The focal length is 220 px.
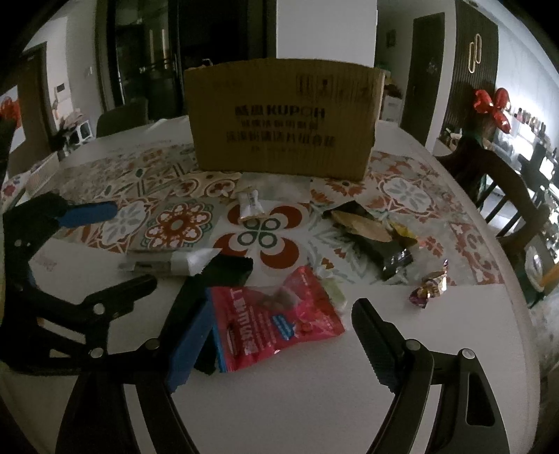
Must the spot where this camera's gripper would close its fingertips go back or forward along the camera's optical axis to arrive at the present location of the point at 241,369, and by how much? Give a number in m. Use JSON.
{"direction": "back", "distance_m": 0.021}

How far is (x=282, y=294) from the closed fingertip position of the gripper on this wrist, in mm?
5

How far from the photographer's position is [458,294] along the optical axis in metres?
0.14

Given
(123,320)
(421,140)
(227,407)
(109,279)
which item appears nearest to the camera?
(227,407)

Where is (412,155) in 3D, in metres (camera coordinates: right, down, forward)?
(0.258, -0.169, 0.350)

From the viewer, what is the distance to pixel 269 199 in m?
0.23

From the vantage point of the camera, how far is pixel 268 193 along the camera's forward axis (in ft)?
0.80

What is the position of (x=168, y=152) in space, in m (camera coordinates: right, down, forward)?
(-0.226, -0.174, 0.356)

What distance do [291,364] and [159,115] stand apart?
194.9 cm

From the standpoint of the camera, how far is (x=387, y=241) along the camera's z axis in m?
0.17

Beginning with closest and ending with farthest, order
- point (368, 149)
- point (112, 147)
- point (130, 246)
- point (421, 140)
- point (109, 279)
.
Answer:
point (109, 279), point (130, 246), point (368, 149), point (112, 147), point (421, 140)

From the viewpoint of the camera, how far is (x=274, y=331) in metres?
0.12

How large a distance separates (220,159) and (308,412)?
0.29 m

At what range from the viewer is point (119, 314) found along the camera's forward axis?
9.4 cm

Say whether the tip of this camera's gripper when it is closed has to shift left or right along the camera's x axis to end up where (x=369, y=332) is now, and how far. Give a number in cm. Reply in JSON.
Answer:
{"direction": "right", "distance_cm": 3.8}

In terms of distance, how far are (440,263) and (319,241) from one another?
0.13 meters

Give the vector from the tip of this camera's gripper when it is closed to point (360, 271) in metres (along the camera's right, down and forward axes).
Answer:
(0.062, -0.011, 0.039)

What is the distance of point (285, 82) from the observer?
0.18m

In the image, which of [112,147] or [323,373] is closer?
[323,373]

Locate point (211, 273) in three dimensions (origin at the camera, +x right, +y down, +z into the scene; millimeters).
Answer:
(-52, 24, 150)

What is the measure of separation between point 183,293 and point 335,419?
0.438ft

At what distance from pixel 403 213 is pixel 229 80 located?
0.25m

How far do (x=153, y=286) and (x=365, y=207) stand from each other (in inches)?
8.51

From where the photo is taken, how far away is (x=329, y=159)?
9.61 inches

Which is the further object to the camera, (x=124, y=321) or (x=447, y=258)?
(x=447, y=258)

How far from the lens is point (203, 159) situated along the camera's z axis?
0.27 meters

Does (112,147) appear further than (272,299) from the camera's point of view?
Yes
